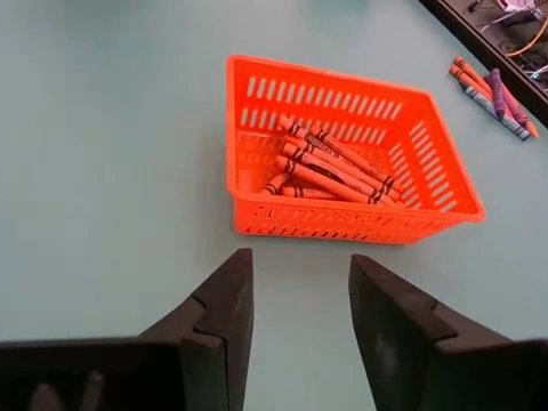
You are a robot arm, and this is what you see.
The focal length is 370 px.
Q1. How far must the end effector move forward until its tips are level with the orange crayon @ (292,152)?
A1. about 15.5 cm

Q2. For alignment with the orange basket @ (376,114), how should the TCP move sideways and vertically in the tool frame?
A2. right by 6.8 cm, up by 2.3 cm

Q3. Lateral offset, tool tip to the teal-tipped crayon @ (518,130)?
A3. right by 23.8 cm

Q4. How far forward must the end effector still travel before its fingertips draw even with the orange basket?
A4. about 18.8 cm

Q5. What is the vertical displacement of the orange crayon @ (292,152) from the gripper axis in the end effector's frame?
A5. up by 0.1 cm

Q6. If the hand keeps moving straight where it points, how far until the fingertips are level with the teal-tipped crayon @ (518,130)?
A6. about 27.7 cm

